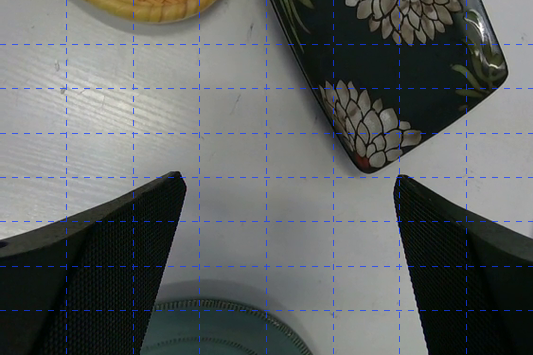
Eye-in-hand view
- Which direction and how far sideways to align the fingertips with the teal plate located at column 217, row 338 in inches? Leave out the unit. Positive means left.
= +2.0
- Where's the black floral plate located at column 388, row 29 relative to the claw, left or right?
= right
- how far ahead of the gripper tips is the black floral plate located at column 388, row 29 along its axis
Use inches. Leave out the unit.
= 7.5
